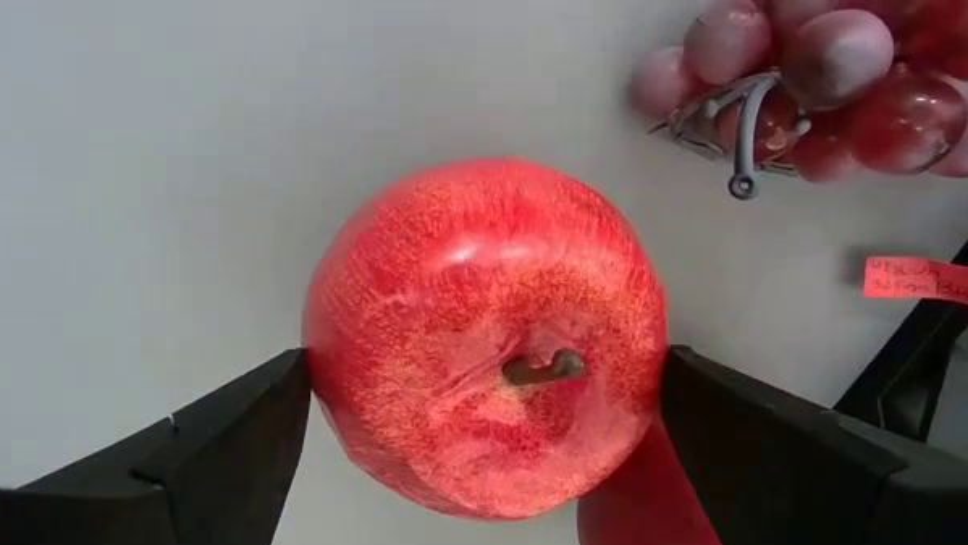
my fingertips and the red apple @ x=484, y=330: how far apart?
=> My estimate: 24 mm.
